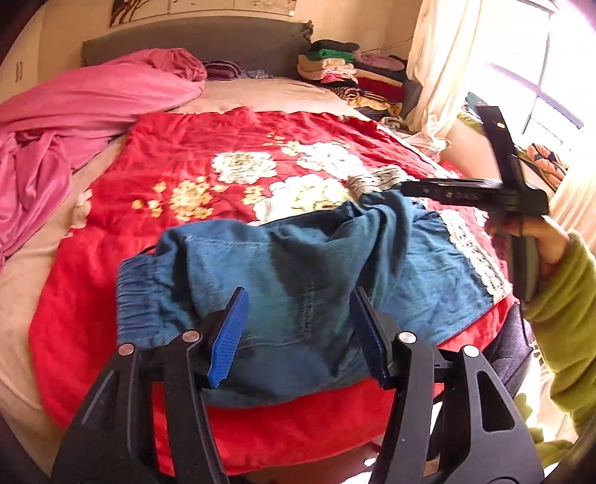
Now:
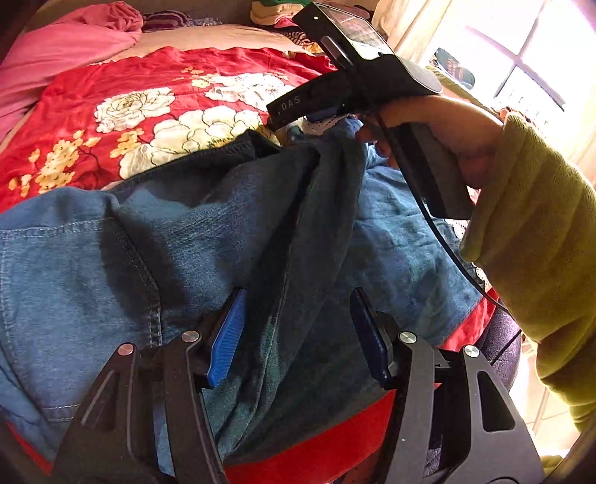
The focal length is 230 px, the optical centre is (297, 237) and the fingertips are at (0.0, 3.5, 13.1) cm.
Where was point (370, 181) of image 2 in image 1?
[413, 230]
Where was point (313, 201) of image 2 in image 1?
[385, 243]
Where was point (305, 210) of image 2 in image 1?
[382, 246]
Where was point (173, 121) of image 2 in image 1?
[282, 184]
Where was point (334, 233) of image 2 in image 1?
[398, 259]
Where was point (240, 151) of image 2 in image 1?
[345, 213]
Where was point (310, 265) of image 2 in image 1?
[386, 276]
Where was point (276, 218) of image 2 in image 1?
[369, 250]
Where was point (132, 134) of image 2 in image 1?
[254, 189]
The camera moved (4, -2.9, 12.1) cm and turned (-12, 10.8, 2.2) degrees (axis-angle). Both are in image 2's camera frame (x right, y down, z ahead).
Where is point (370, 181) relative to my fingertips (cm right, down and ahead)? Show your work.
Match in image 1: (413, 230)
Lens distortion: small
Without the rotation = (413, 230) rotated by (12, -10.8, -2.2) degrees = (364, 179)
Shift in x = 364 − 370 = -6 px, too small to triangulate
Depth by eye ≈ 20.3 cm
Right of the camera ≈ 6.8 cm
Down from the camera ≈ -5.2 cm
Offset = (right, down, depth) − fingertips = (6.8, -5.2, 20.3) − (0.0, 3.5, 13.1) = (6.8, -8.7, 7.2) cm
If I closed now, would that point be between the fingertips? no
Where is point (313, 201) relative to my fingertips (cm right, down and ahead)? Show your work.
Match in image 1: (385, 243)
Lens distortion: too large to triangulate
Depth by eye ≈ 13.4 cm
Right of the camera = (x − centre x) × depth ÷ focal length = (313 − 297) × 13.4 ÷ 230 = 0.9 cm
Down from the camera = (y − centre y) × depth ÷ focal length = (201 − 237) × 13.4 ÷ 230 = -2.1 cm
Offset = (right, down, depth) − fingertips = (0.9, -2.1, 13.4) − (0.0, 3.5, 13.1) = (0.9, -5.6, 0.3) cm
If I closed now, would that point be between the fingertips? no
